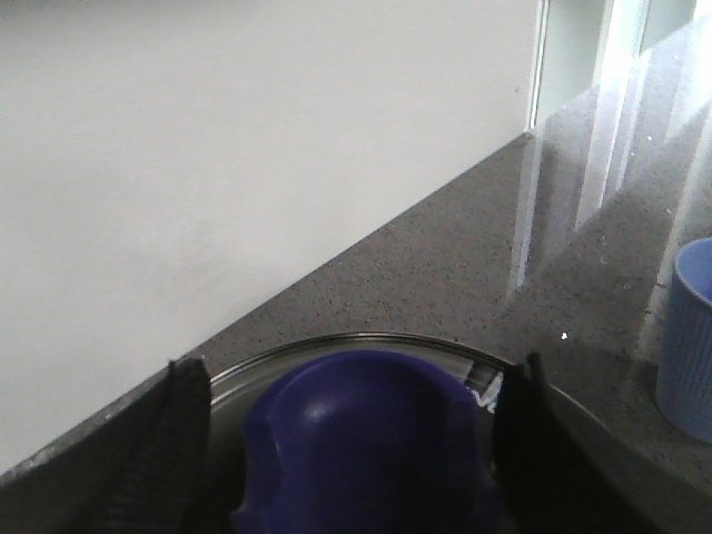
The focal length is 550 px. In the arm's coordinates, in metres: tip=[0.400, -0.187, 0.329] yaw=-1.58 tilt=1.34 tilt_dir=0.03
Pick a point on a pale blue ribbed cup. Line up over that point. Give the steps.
Pale blue ribbed cup: pixel (685, 366)
Going straight down, the gripper lands at: (362, 455)
Gap right in the image ≈ 0.177 m
Gap up in the image ≈ 0.150 m
Image right, in the arm's axes = (cos(yaw), sin(yaw)) = (cos(-1.58), sin(-1.58)) = (-0.009, -1.000)
Image up, in the arm's axes = (-sin(yaw), cos(yaw)) = (1.000, -0.009)
Move = gap right · image right + gap up · image up = 0.177 · (-0.009, -1.000) + 0.150 · (1.000, -0.009) = (0.148, -0.178) m
New position = tip + move = (0.400, -0.187) + (0.148, -0.178) = (0.548, -0.365) m
Distance to move = √(0.148² + (-0.178)²) = 0.231 m
Lined up already (within 0.02 m)? 0.231 ≥ 0.02, so no
